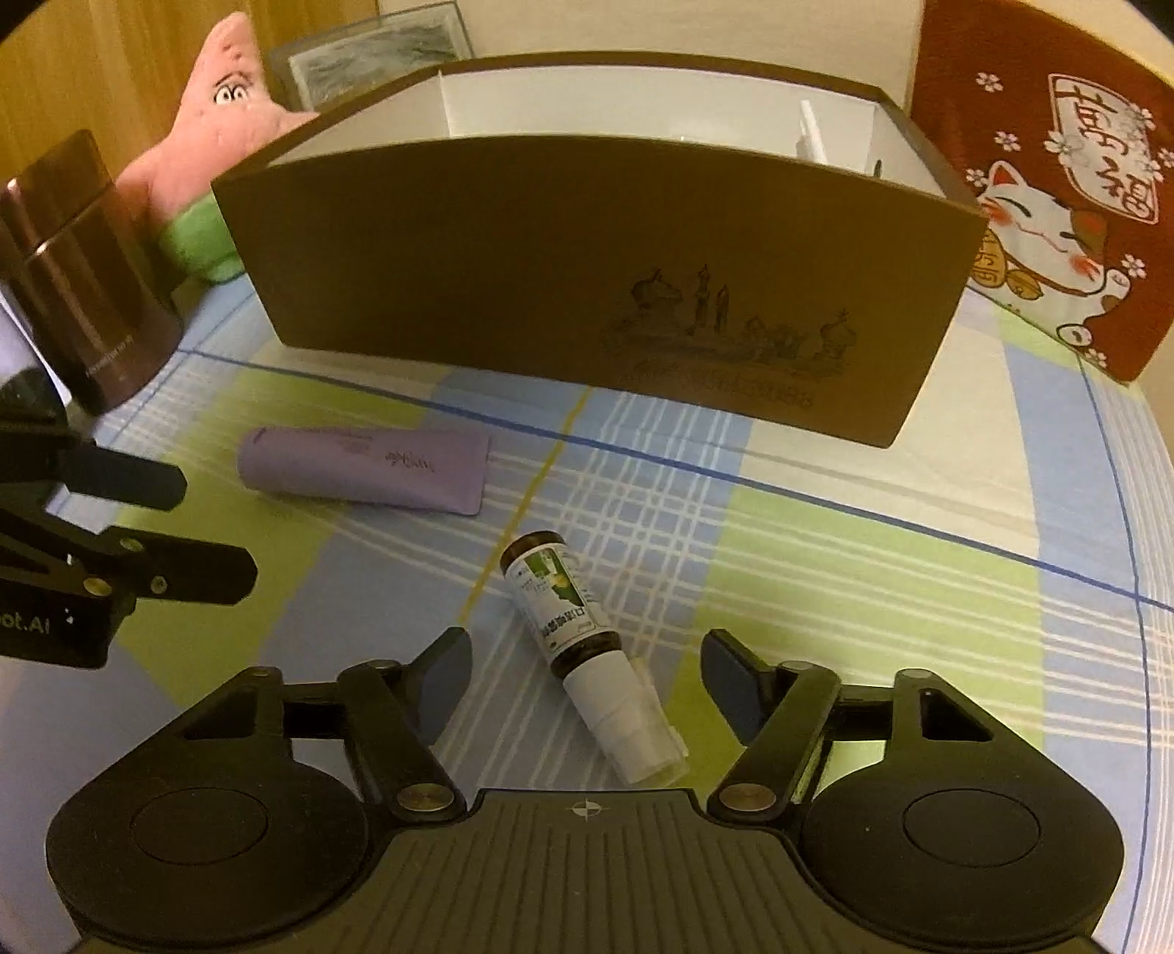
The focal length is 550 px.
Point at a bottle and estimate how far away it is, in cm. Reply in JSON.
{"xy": [613, 697], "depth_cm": 14.6}
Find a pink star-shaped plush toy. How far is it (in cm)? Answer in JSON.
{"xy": [226, 117], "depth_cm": 26.6}
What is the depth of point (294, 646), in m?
0.179
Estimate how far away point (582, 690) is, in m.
0.149
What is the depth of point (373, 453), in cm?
21.1
